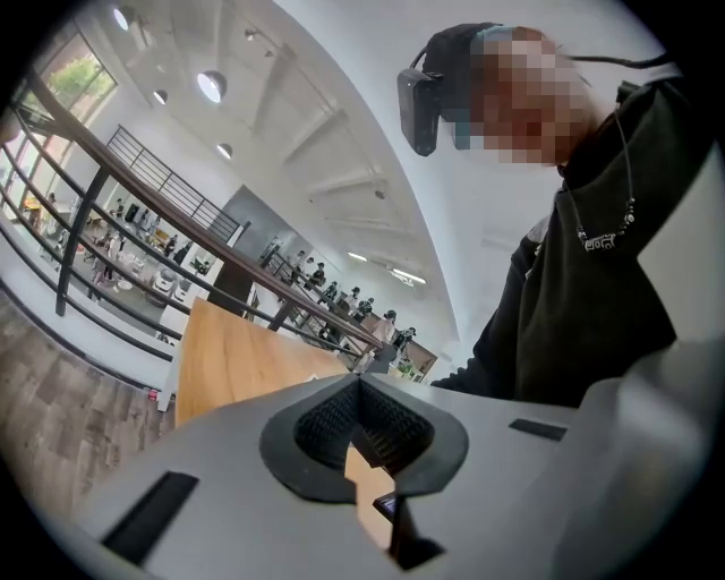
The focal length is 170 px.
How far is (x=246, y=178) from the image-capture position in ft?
9.723

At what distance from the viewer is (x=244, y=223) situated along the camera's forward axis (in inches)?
138.17

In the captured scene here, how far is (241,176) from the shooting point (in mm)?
2890

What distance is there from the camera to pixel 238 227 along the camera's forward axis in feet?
11.045

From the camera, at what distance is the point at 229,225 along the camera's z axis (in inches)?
128.90

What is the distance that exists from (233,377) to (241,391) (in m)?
0.050

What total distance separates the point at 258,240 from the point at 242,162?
6.273 ft

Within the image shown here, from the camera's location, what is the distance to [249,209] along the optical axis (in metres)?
3.426

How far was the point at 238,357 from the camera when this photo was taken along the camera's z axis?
1.586 feet

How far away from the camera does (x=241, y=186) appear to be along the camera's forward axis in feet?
9.965

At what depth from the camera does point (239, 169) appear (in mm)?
2782

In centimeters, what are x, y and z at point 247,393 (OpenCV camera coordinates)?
(-32.4, 29.0, 39.0)

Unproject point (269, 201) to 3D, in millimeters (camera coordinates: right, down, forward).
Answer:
(-2222, -2167, 3527)

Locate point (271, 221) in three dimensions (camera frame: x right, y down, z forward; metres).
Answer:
(-2.322, -1.798, 3.914)
